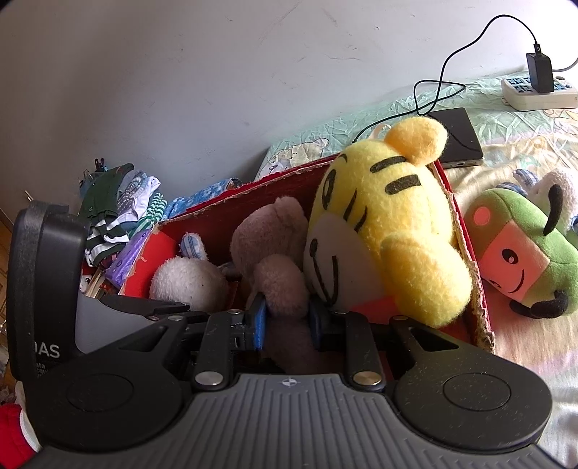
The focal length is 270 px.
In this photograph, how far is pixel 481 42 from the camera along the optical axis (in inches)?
13.43

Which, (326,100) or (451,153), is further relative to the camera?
(326,100)

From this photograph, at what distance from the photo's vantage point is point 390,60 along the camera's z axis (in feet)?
1.426

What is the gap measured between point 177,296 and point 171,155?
61.3cm

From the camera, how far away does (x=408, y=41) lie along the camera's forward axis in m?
0.394

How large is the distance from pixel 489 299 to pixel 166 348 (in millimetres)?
223

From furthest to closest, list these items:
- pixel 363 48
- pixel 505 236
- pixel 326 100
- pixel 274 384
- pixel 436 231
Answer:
pixel 326 100
pixel 363 48
pixel 505 236
pixel 436 231
pixel 274 384

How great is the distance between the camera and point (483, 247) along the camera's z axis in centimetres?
15.0

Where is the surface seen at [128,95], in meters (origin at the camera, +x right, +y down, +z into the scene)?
(-0.437, -0.371, 0.554)

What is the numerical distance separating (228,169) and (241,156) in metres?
0.061

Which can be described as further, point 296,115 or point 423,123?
point 296,115

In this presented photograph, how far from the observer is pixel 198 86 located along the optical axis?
53.5cm

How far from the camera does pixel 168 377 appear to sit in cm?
5.3

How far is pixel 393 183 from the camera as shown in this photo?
0.336 feet

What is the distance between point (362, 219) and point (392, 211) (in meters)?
0.013

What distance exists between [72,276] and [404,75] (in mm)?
601

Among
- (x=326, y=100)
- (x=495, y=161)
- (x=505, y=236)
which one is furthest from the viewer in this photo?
(x=326, y=100)

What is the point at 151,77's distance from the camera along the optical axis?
0.517m

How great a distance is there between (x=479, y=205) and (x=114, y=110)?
2.753ft

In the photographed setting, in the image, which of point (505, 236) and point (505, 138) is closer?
point (505, 236)

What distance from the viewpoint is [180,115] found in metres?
0.595

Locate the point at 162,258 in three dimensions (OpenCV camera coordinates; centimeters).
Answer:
(-14.2, 2.7, 27.2)

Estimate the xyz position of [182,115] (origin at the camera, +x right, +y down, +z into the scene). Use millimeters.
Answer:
(-275, -300, 594)
